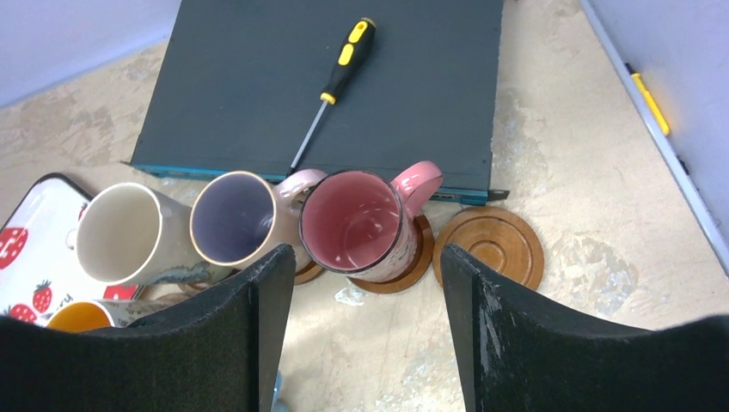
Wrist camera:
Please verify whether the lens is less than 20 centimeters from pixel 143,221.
no
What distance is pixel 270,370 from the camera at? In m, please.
I'd estimate 0.114 meters.
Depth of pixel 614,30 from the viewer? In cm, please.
About 43.5 centimeters from the camera.
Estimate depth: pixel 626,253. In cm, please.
About 36.2 centimeters from the camera.
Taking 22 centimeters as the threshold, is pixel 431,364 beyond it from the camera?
yes
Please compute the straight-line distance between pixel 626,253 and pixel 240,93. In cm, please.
The distance is about 46.4 centimeters.
